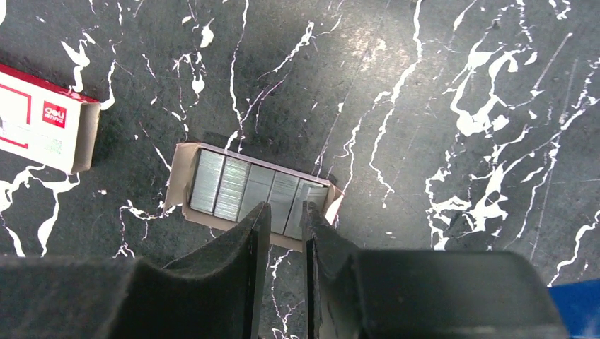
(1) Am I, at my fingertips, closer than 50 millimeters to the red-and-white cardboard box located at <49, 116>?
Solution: No.
